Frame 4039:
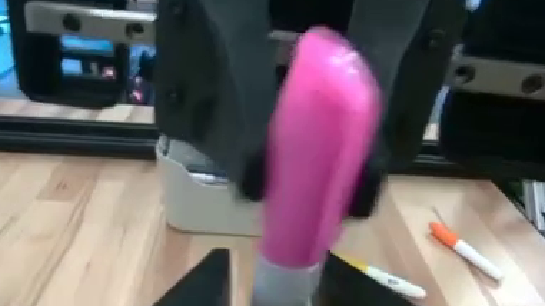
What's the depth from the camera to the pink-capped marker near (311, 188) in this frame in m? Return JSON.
{"result_m": 0.079}
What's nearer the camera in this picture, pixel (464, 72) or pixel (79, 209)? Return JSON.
{"result": "pixel (464, 72)"}
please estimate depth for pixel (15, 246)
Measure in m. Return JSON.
{"result_m": 0.403}
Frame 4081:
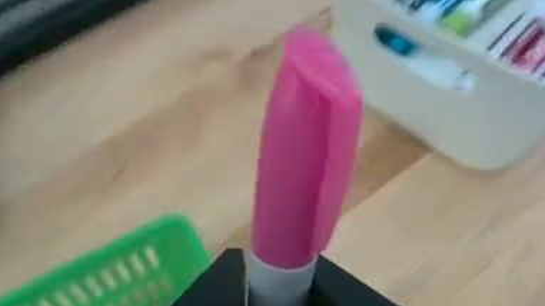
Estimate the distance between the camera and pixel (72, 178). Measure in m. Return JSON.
{"result_m": 0.271}
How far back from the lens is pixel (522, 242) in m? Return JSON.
{"result_m": 0.251}
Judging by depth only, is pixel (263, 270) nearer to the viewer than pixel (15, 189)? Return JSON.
{"result": true}
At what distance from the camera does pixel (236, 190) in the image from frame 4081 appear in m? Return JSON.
{"result_m": 0.267}
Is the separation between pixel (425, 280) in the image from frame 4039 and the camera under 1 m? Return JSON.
{"result": true}
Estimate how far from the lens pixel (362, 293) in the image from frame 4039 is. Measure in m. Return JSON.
{"result_m": 0.080}
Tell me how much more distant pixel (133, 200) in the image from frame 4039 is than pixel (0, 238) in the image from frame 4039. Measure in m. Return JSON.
{"result_m": 0.081}
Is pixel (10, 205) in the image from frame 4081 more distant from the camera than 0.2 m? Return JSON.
{"result": true}
